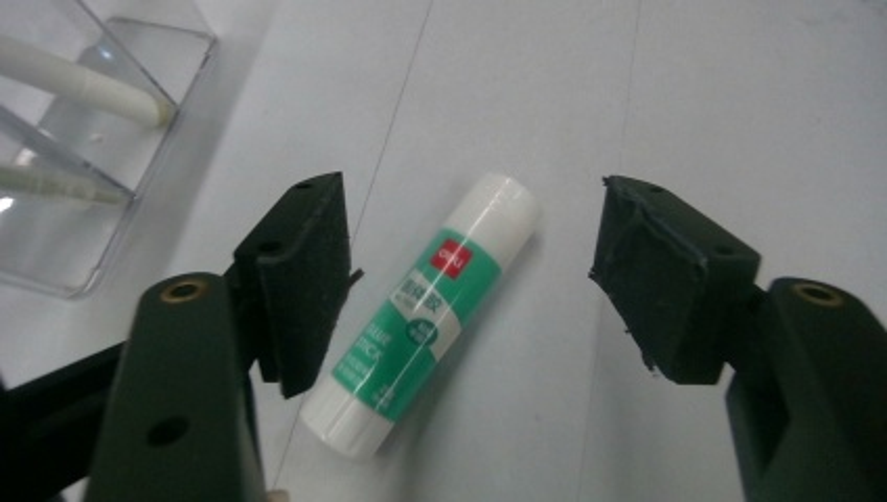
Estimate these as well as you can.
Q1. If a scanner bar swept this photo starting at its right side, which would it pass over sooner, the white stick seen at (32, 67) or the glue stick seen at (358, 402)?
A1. The glue stick.

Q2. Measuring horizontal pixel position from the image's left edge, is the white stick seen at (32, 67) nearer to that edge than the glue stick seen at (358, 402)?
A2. Yes.

